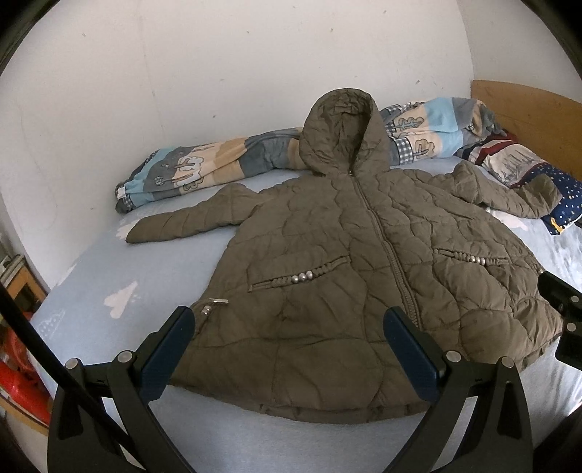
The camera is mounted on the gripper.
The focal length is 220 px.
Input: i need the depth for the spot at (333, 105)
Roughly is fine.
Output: 0.57 metres
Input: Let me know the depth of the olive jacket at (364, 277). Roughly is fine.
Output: 0.25 metres
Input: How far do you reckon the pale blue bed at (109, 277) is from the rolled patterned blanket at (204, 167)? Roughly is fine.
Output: 0.51 metres
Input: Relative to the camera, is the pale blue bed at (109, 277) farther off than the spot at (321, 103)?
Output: no
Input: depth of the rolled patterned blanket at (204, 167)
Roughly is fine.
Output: 0.76 metres
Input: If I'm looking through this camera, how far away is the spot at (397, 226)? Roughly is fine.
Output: 0.32 metres
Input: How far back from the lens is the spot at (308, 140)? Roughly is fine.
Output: 0.56 metres
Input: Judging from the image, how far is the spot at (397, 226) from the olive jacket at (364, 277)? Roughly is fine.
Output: 0.13 metres
